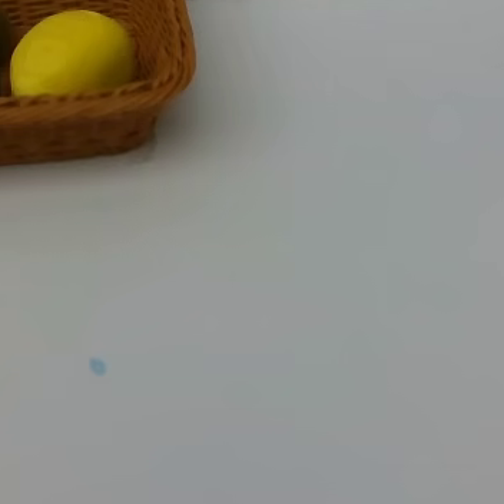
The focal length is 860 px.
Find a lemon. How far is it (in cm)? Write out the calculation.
Location: (78, 52)
Endpoints: (13, 52), (133, 52)
Span in the image = 133 − 13 = 120 px
Real span ≈ 7.4 cm
Depth = focal length × real span / span in the image = 860 × 7.4 / 120 = 53.0 cm
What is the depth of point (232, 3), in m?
0.675
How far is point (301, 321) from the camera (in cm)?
46.5
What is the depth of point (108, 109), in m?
0.491
